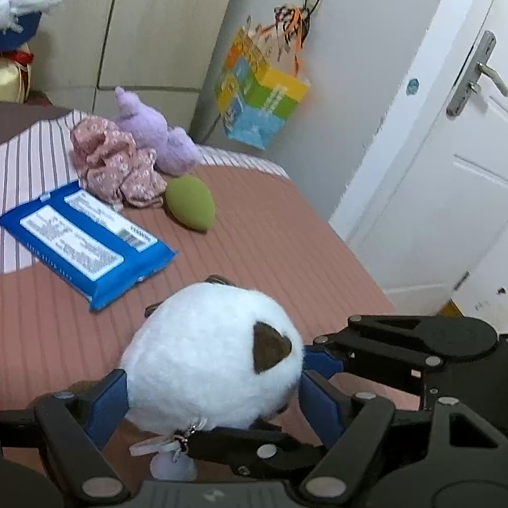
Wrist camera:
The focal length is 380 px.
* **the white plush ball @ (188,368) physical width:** 75mm
